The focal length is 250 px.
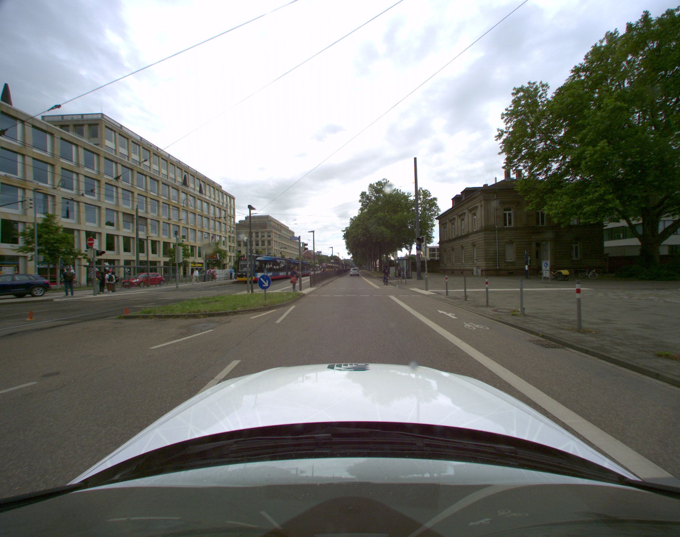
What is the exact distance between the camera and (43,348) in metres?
5.17

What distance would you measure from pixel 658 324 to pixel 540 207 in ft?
72.1

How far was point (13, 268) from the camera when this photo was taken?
22496 mm

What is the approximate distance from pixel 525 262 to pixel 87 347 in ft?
114

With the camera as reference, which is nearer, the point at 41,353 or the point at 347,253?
the point at 41,353

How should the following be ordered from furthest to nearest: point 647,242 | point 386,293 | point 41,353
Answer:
1. point 647,242
2. point 386,293
3. point 41,353

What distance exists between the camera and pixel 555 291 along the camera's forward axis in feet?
45.6

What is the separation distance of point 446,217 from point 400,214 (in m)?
7.22

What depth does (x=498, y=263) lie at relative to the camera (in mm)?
28387

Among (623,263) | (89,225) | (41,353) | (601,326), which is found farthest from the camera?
(89,225)

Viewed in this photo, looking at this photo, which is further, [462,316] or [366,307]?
[366,307]

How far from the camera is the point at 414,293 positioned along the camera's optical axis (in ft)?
47.7

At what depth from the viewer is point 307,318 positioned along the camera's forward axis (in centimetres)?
762

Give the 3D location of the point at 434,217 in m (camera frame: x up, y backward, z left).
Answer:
(9.36, -48.57, -17.14)

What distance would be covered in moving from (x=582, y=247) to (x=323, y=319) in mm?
34511

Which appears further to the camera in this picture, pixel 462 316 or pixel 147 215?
pixel 147 215

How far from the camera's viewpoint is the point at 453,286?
60.7 ft

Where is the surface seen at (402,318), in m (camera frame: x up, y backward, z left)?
(-1.51, -7.56, -1.73)

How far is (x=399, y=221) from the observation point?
1700 inches

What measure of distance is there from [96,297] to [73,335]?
14.0m

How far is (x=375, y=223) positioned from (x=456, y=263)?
17.0 metres

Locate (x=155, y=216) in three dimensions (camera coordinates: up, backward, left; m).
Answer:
(9.00, -46.35, 34.53)

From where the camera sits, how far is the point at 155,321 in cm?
761
